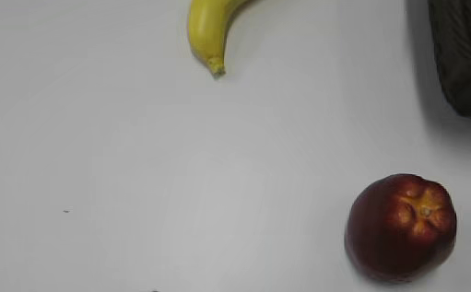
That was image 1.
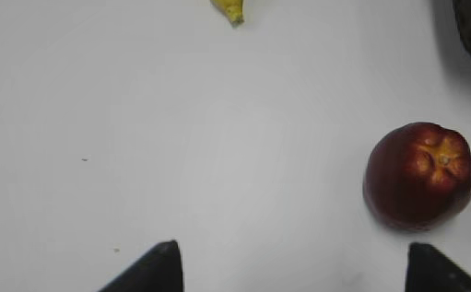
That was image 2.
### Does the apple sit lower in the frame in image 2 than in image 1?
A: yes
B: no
B

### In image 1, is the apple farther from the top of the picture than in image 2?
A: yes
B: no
A

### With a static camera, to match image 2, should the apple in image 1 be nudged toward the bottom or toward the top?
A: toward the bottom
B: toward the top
B

